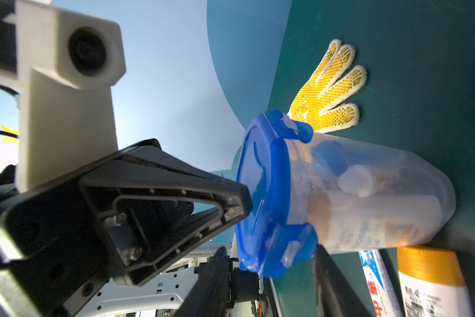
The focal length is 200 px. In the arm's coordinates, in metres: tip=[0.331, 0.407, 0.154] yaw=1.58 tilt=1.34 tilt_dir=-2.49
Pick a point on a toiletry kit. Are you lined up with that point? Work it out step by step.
Toiletry kit: at (356, 180)
Going straight down, the gripper lands at: (280, 260)
Error right in the picture ≈ 0.013 m
Error up in the picture ≈ 0.039 m
Picture right, in the arm's axes = (cos(yaw), sin(yaw)) = (cos(1.58), sin(1.58)) = (-0.009, 1.000)
Picture up, in the arm's axes = (-sin(yaw), cos(yaw)) = (-1.000, -0.009)
Move = error right × picture right + error up × picture up = 0.013 × (-0.009, 1.000) + 0.039 × (-1.000, -0.009) = (-0.039, 0.013) m
Goal = tip + move = (0.331, 0.407) + (-0.039, 0.013) = (0.292, 0.420) m
Distance to move = √((-0.039)² + 0.013²) = 0.041 m
Lined up (within 0.02 m)? 0.041 ≥ 0.02, so no
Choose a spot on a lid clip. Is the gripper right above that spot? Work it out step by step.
Lid clip: at (291, 250)
Going straight down, the gripper lands at: (280, 260)
Error right in the picture ≈ 0.007 m
Error up in the picture ≈ 0.004 m
Picture right, in the arm's axes = (cos(yaw), sin(yaw)) = (cos(1.58), sin(1.58)) = (-0.009, 1.000)
Picture up, in the arm's axes = (-sin(yaw), cos(yaw)) = (-1.000, -0.009)
Move = error right × picture right + error up × picture up = 0.007 × (-0.009, 1.000) + 0.004 × (-1.000, -0.009) = (-0.004, 0.007) m
Goal = tip + move = (0.331, 0.407) + (-0.004, 0.007) = (0.327, 0.414) m
Distance to move = √((-0.004)² + 0.007²) = 0.008 m
Lined up (within 0.02 m)? 0.008 < 0.02, so yes
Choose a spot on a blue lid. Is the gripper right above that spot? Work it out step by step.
Blue lid: at (258, 171)
Going straight down, the gripper lands at: (280, 260)
Error right in the picture ≈ -0.001 m
Error up in the picture ≈ 0.042 m
Picture right, in the arm's axes = (cos(yaw), sin(yaw)) = (cos(1.58), sin(1.58)) = (-0.009, 1.000)
Picture up, in the arm's axes = (-sin(yaw), cos(yaw)) = (-1.000, -0.009)
Move = error right × picture right + error up × picture up = -0.001 × (-0.009, 1.000) + 0.042 × (-1.000, -0.009) = (-0.042, -0.001) m
Goal = tip + move = (0.331, 0.407) + (-0.042, -0.001) = (0.289, 0.406) m
Distance to move = √((-0.042)² + (-0.001)²) = 0.042 m
Lined up (within 0.02 m)? 0.042 ≥ 0.02, so no
